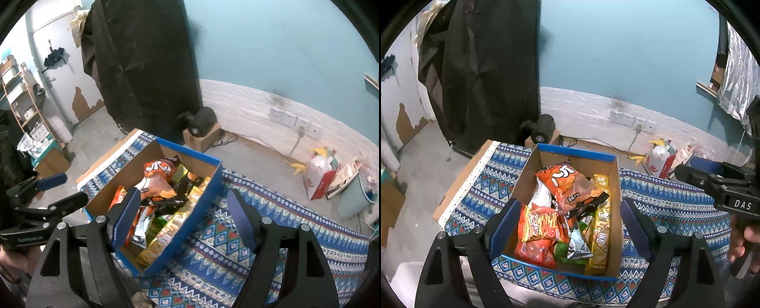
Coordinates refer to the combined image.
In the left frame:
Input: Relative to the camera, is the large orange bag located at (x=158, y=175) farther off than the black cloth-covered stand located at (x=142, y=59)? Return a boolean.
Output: False
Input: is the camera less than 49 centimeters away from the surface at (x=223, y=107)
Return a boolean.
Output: False
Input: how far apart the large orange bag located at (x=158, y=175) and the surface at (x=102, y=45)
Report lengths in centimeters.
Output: 68.1 centimeters.
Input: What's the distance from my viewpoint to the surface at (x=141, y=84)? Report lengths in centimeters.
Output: 64.2 centimeters.
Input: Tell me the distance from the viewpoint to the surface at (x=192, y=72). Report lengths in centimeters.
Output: 83.6 centimeters.
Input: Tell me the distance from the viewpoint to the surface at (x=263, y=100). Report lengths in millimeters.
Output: 707 millimeters.
